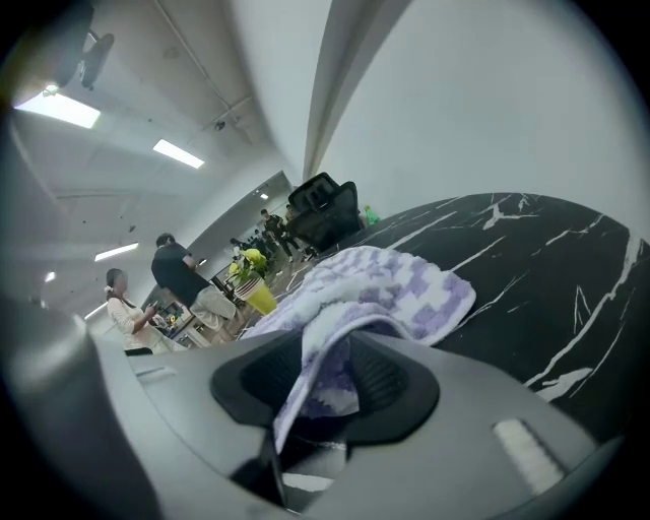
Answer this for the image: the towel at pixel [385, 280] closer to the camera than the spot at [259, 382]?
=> Nope.
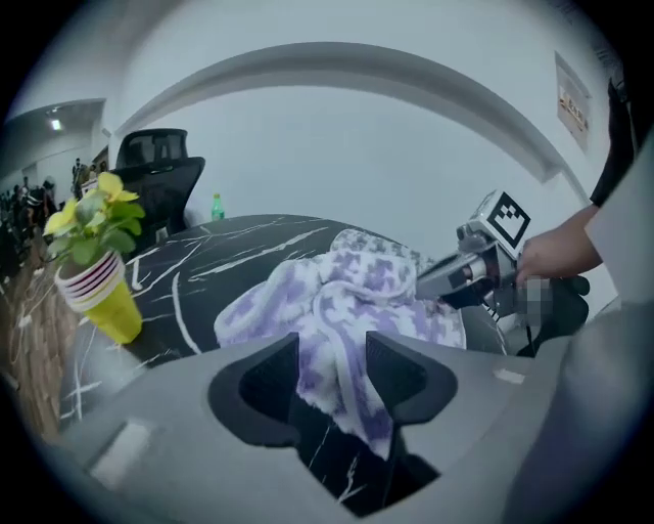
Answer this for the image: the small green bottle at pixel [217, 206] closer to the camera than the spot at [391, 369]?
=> Nope.
